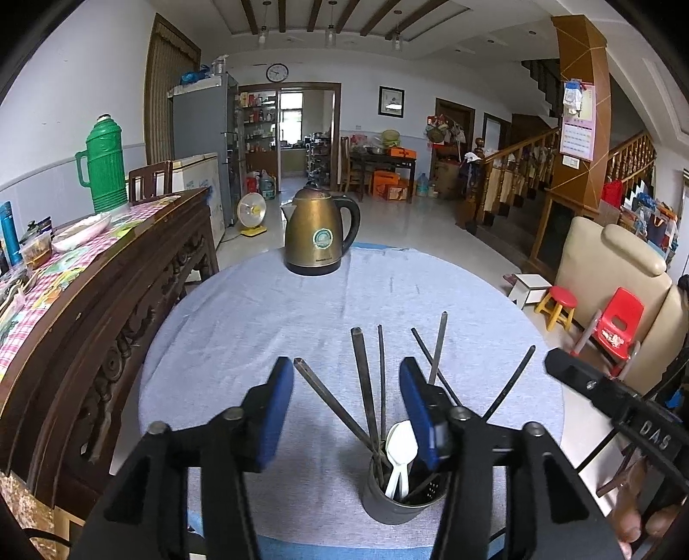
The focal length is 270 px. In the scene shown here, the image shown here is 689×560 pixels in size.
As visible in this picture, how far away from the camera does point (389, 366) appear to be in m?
0.434

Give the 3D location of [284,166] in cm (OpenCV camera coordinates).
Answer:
(-111.2, -244.9, 451.0)

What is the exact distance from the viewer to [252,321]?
51.8 cm

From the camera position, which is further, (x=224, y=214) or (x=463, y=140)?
(x=463, y=140)

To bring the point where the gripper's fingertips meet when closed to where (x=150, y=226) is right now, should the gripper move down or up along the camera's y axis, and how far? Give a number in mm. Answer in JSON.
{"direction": "up", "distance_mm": 186}

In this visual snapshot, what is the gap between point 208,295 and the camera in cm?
58.8

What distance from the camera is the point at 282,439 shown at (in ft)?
1.031

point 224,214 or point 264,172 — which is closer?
point 224,214

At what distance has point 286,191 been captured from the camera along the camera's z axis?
13.727 feet

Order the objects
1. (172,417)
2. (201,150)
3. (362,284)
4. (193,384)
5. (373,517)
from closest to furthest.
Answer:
1. (373,517)
2. (172,417)
3. (193,384)
4. (362,284)
5. (201,150)

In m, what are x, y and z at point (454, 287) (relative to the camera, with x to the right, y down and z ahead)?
(0.296, -0.022, 0.660)

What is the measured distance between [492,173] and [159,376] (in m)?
3.484

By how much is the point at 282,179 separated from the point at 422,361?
4.904 m

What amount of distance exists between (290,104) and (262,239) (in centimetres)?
317.1

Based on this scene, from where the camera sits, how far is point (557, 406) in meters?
0.333

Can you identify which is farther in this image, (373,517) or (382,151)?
(382,151)

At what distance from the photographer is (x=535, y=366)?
42.2cm

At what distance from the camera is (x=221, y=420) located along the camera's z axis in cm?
7.2

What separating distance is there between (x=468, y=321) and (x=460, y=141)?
5.278 m

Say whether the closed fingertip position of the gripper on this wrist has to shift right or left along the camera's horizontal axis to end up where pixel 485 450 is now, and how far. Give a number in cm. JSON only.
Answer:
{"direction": "right", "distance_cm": 4.1}

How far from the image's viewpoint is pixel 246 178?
3580 mm

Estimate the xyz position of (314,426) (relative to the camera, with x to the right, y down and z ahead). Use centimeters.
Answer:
(-4.1, 18.1, 33.5)

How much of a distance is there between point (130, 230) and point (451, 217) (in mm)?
3804

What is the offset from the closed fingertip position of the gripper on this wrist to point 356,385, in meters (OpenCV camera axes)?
(0.021, 0.105, 0.269)

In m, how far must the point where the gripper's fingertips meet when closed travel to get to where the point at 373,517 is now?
0.231

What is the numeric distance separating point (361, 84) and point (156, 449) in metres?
5.000

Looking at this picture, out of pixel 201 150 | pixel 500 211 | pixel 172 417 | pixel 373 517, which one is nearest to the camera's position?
pixel 373 517
